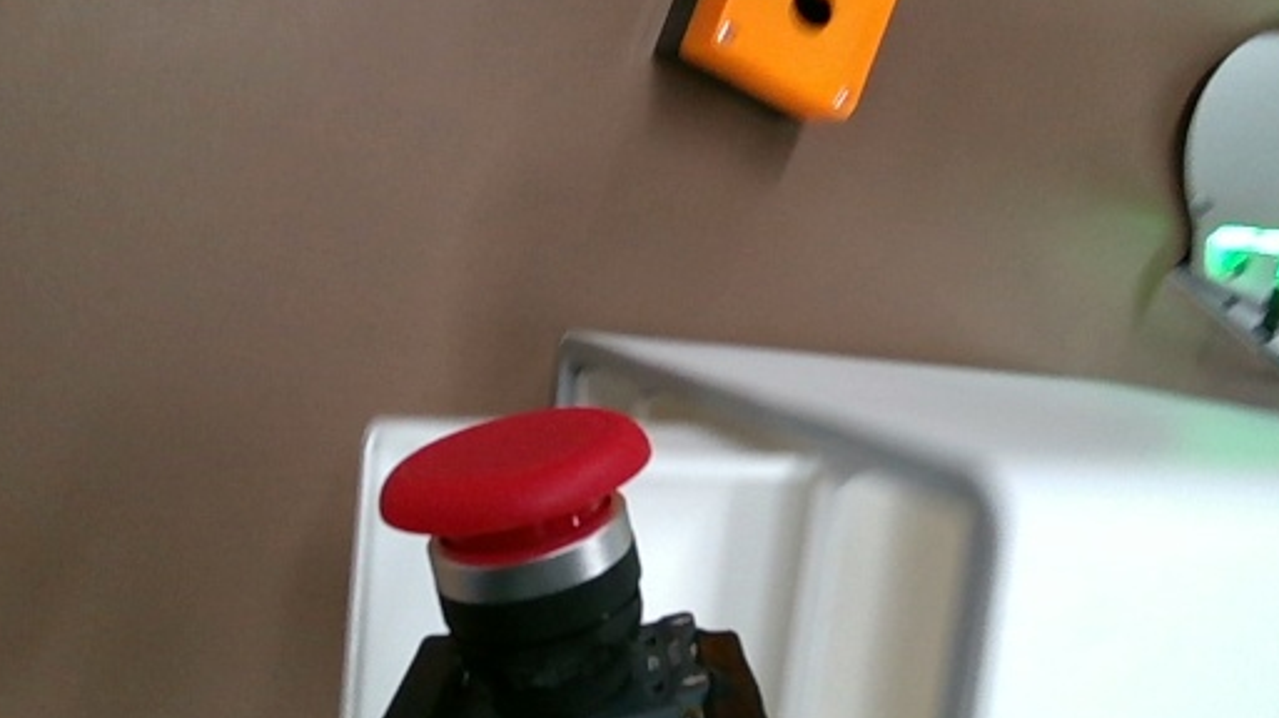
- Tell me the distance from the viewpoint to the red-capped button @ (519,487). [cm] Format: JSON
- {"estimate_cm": 13.2}
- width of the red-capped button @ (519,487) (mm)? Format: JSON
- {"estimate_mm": 38}
